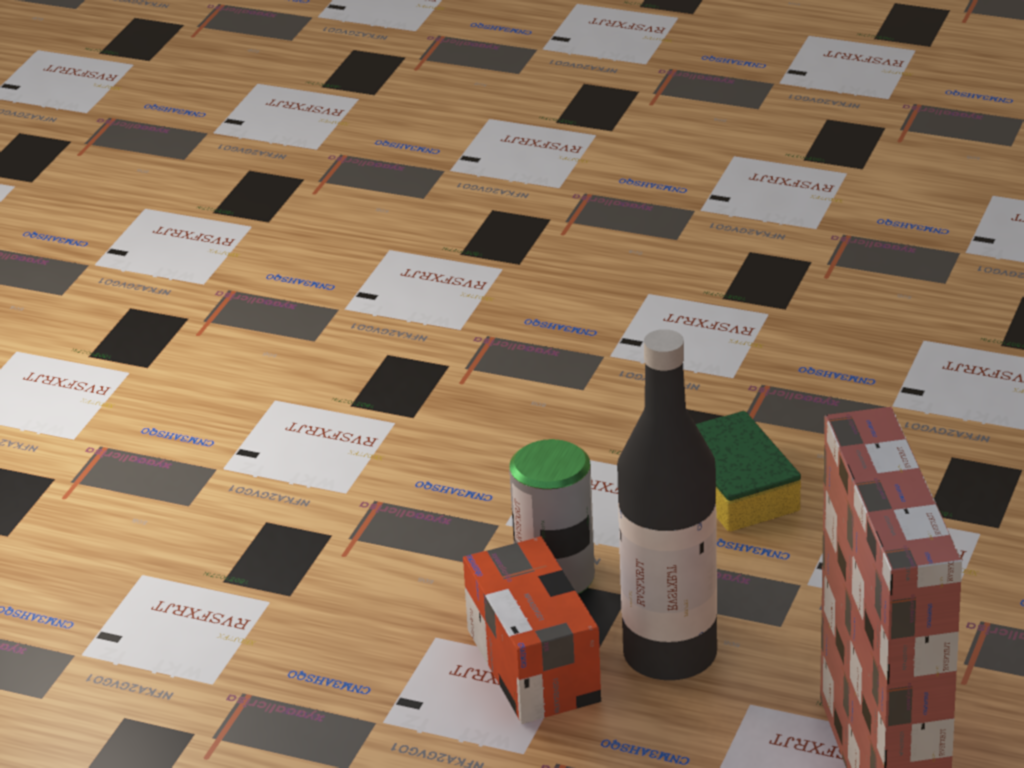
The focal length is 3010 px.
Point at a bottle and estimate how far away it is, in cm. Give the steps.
Pixel: (667, 527)
Endpoints: (618, 505), (715, 504)
Size in pixels = sqrt((715 - 618)**2 + (505 - 504)**2) = 97 px
Real size ~ 7.5 cm
Distance = focal length * real size / size in pixels = 3010 * 7.5 / 97 = 232.7 cm
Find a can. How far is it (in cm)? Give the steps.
Pixel: (555, 504)
Endpoints: (512, 518), (592, 515)
Size in pixels = sqrt((592 - 512)**2 + (518 - 515)**2) = 80 px
Real size ~ 6.5 cm
Distance = focal length * real size / size in pixels = 3010 * 6.5 / 80 = 244.6 cm
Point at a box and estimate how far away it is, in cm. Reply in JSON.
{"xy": [886, 600], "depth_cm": 208.4}
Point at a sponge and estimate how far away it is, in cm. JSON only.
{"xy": [749, 473], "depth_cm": 255.1}
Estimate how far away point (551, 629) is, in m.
2.333
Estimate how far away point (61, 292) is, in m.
2.907
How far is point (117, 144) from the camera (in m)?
3.137
